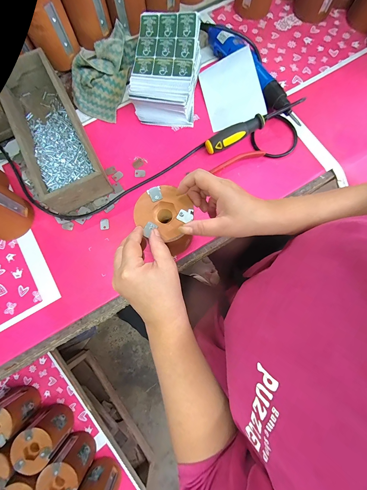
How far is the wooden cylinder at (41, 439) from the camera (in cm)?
48.5
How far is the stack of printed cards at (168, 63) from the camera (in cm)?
41.9
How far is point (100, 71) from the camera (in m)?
0.42
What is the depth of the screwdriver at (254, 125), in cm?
40.7
